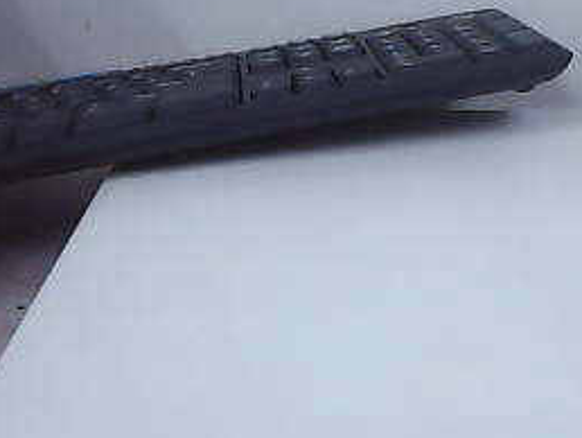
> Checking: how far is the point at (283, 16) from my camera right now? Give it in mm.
It's 607 millimetres away.
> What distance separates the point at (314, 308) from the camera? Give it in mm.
I'd say 354 millimetres.
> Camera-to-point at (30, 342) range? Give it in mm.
It's roughly 347 millimetres from the lens.
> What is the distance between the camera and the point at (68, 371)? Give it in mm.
Close to 332 millimetres.
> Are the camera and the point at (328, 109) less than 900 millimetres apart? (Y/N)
Y.
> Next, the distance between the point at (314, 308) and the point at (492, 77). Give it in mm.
Estimated: 161 millimetres.
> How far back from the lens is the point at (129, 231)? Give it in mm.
It's roughly 411 millimetres from the lens.
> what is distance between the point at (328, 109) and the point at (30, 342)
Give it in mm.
Roughly 172 millimetres.
